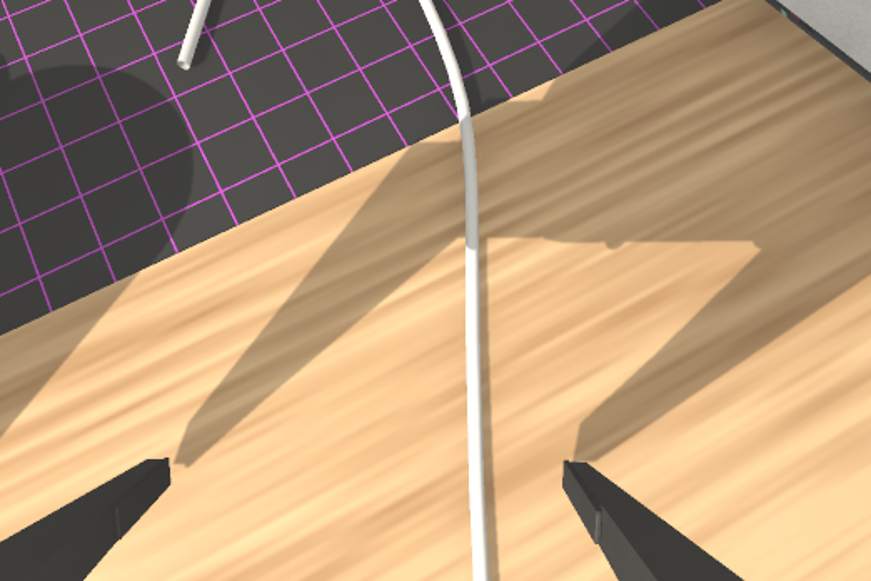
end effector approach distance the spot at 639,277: 23 millimeters
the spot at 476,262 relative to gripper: right: 27 millimeters, up: 45 millimeters, forward: 21 millimeters
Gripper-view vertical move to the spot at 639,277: up
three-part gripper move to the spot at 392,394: right: 6 millimeters, up: 14 millimeters, forward: 11 millimeters
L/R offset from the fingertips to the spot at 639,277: right: 69 millimeters
